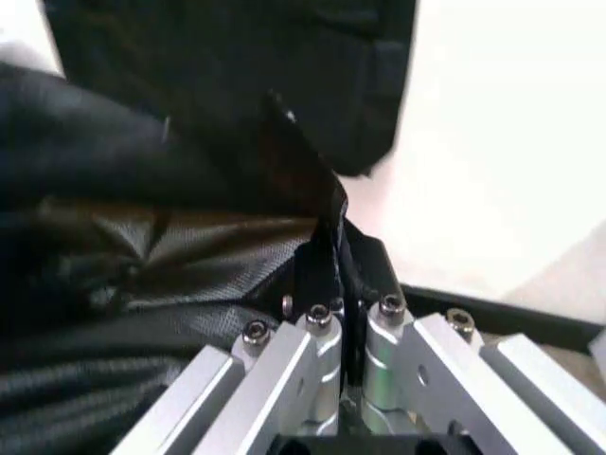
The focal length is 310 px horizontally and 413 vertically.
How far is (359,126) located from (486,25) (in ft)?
0.409

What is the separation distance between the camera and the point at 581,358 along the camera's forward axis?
0.456 metres

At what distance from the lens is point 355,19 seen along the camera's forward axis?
0.772 feet

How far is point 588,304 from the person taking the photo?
1.326ft

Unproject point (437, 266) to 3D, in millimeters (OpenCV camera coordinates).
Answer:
(188, 38, 414)

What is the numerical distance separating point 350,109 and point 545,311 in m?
0.373

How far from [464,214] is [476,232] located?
0.028 metres

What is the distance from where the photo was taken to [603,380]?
44.7 cm

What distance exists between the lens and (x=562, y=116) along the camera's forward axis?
0.288 m

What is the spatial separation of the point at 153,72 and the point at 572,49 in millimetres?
371

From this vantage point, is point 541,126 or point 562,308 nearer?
point 541,126

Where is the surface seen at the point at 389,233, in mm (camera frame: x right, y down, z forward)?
(118, 5, 399)

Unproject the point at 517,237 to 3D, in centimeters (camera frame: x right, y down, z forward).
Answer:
(26.4, 0.8, 36.7)

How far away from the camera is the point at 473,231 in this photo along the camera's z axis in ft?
1.228

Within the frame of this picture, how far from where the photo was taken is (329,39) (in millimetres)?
245

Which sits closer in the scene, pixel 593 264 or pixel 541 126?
pixel 541 126

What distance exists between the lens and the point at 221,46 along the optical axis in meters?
0.264

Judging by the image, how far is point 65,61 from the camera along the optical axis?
304 millimetres

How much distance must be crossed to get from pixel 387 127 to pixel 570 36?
0.160m

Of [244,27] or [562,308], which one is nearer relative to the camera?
[244,27]

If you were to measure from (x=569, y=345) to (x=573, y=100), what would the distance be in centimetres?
31.2
